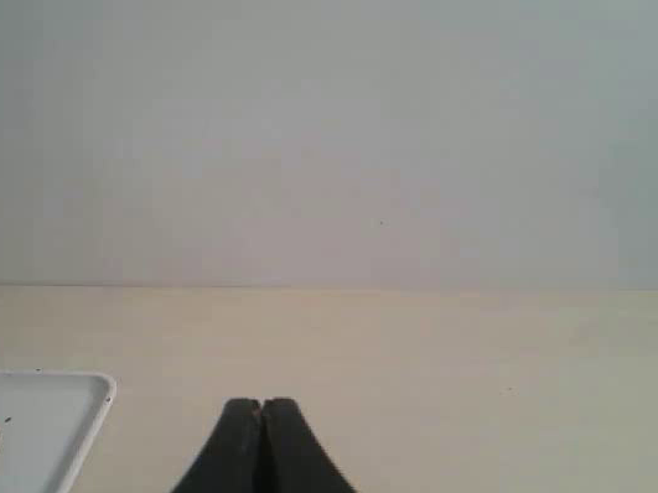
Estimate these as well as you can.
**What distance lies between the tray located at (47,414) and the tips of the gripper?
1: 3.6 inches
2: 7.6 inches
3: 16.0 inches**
3

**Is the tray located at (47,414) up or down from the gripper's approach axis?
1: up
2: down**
2

